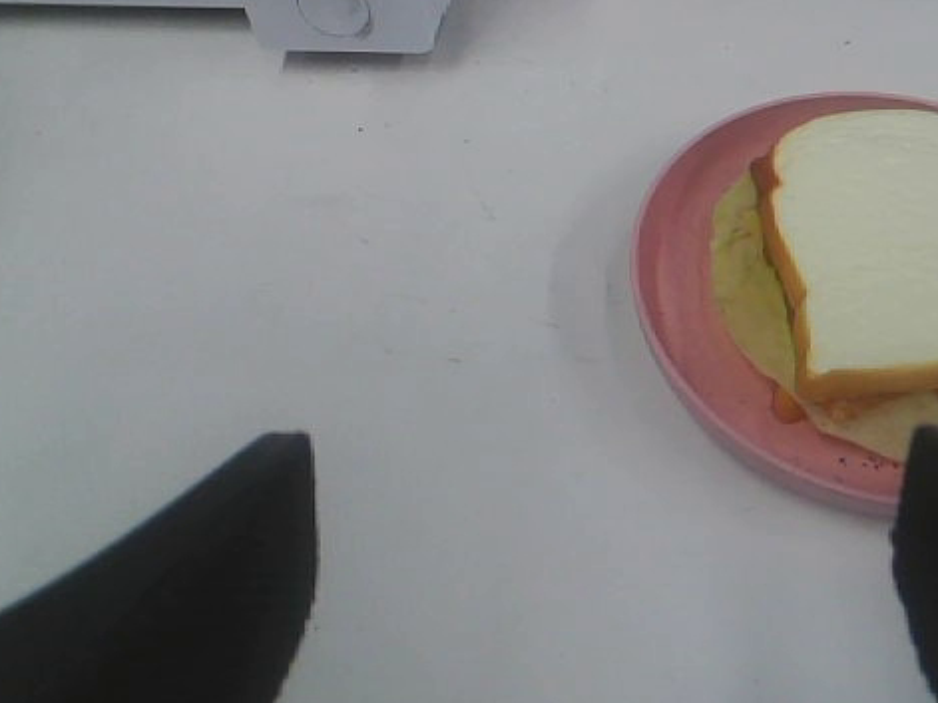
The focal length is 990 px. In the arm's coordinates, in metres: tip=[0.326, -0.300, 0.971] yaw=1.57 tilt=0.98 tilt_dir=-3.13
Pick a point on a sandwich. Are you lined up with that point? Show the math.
Sandwich: at (917, 263)
Where the gripper would land if lowered vertically: below the image
Error right in the image ≈ 0.121 m
Error up in the image ≈ 0.170 m
Image right, in the arm's axes = (cos(yaw), sin(yaw)) = (cos(1.57), sin(1.57)) = (0.001, 1.000)
Image up, in the arm's axes = (-sin(yaw), cos(yaw)) = (-1.000, 0.001)
Move = error right × image right + error up × image up = 0.121 × (0.001, 1.000) + 0.170 × (-1.000, 0.001) = (-0.170, 0.121) m
Target = tip + move = (0.326, -0.300) + (-0.170, 0.121) = (0.156, -0.179) m
Length of the move = √((-0.170)² + 0.121²) = 0.209 m
Lined up (within 0.02 m)? 0.209 ≥ 0.02, so no
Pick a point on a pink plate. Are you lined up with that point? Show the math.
Pink plate: at (678, 289)
Where the gripper would land if lowered vertically: below the image
Error right in the image ≈ 0.032 m
Error up in the image ≈ 0.186 m
Image right, in the arm's axes = (cos(yaw), sin(yaw)) = (cos(1.57), sin(1.57)) = (0.001, 1.000)
Image up, in the arm's axes = (-sin(yaw), cos(yaw)) = (-1.000, 0.001)
Move = error right × image right + error up × image up = 0.032 × (0.001, 1.000) + 0.186 × (-1.000, 0.001) = (-0.186, 0.032) m
Target = tip + move = (0.326, -0.300) + (-0.186, 0.032) = (0.140, -0.268) m
Length of the move = √((-0.186)² + 0.032²) = 0.189 m
Lined up (within 0.02 m)? 0.189 ≥ 0.02, so no
